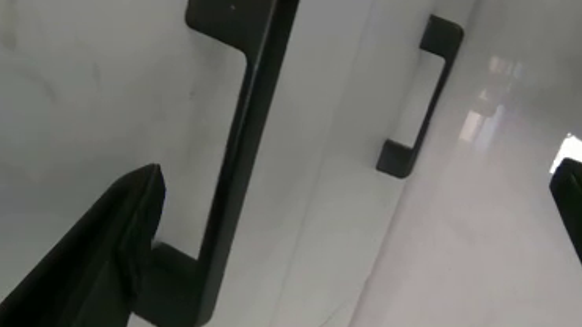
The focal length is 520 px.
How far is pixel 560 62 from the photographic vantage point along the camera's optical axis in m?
0.450

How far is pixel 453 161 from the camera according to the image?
1.645 ft

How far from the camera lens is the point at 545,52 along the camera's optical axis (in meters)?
0.454

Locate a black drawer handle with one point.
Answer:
[250,129]

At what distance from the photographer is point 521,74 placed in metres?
0.465

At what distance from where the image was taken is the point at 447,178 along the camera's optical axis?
507 millimetres

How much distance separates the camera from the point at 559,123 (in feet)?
1.505

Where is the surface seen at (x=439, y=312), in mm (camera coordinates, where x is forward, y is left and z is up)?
(538, -162, -162)

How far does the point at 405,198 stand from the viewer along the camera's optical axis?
528mm

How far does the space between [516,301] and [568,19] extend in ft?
0.897

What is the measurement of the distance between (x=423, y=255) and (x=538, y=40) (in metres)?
0.236

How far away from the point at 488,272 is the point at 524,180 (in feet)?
0.339

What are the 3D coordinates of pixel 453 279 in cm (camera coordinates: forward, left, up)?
(52.5, -17.3, -12.2)

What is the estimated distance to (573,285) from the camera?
0.478 m
